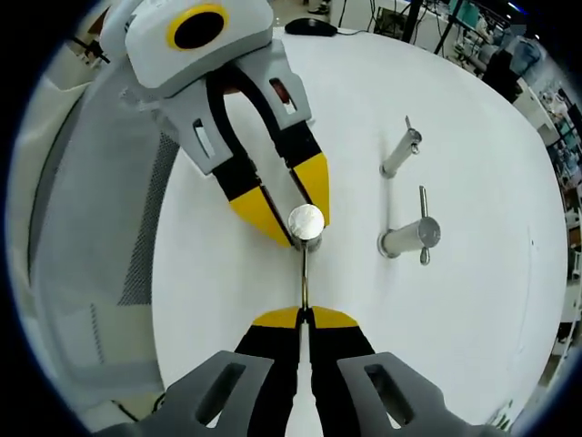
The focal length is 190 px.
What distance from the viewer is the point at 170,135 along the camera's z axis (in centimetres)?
20.3

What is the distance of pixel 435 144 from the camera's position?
18.3 cm

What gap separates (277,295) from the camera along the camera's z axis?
15.3 cm

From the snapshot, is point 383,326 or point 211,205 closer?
point 383,326

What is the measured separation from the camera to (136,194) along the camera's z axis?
0.175 meters

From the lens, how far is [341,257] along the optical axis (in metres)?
0.158

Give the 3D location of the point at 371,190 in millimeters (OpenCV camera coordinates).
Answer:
(66, -30, 171)

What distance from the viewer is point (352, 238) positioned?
0.161 metres

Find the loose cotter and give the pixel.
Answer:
[305, 268]

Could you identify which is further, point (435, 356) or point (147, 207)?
point (147, 207)

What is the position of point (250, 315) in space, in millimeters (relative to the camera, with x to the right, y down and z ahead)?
(-43, 80, 149)

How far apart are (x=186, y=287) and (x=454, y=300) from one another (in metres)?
0.272

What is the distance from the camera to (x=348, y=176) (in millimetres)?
174

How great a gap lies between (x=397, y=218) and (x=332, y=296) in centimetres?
9.3

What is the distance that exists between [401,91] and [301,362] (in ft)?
1.162

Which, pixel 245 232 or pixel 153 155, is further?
pixel 153 155

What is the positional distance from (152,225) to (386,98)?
1.154 ft

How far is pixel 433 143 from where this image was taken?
18.3 cm
